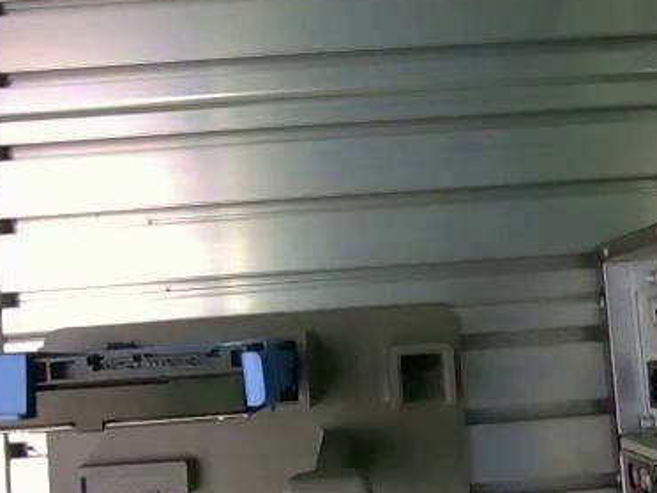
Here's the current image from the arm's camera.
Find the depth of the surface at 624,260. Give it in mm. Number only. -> 352
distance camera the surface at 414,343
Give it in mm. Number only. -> 364
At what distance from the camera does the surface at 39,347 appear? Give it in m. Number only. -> 0.376
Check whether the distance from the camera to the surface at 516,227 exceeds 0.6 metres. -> No
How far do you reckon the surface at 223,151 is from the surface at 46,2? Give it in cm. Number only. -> 12.8
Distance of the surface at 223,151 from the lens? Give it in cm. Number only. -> 38.7
